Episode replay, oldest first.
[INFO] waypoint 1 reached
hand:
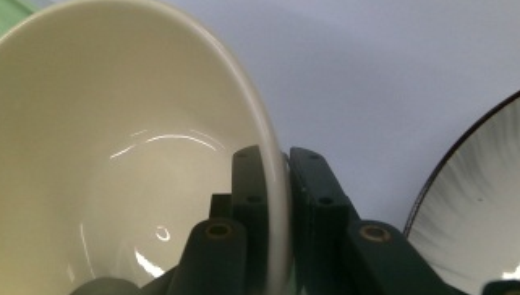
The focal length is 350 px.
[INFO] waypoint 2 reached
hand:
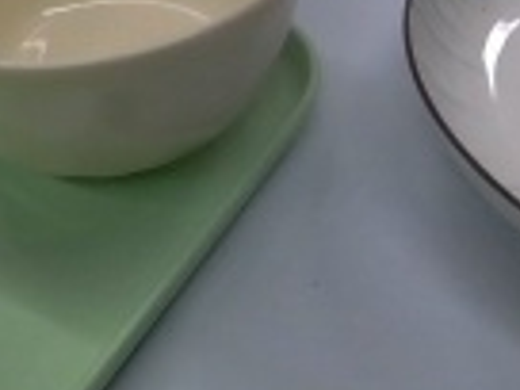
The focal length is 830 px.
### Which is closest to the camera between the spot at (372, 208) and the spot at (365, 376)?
the spot at (365, 376)

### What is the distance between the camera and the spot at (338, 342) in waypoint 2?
205mm

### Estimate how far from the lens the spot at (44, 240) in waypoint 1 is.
144mm

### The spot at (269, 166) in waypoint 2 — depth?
232mm

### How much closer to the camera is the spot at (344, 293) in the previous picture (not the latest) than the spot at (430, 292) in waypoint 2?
142mm

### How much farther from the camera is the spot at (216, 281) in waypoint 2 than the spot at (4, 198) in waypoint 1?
83mm

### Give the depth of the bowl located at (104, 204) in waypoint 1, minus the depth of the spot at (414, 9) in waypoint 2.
-95mm

